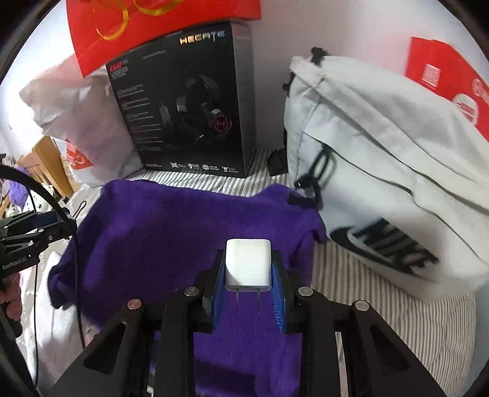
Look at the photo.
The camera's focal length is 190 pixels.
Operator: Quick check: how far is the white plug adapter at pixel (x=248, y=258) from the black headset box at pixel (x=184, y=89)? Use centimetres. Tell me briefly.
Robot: Best guess: 21.9 centimetres.
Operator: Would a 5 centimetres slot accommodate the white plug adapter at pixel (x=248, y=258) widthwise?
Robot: yes
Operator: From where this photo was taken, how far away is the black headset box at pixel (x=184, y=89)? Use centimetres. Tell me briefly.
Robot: It's about 19.6 centimetres away.
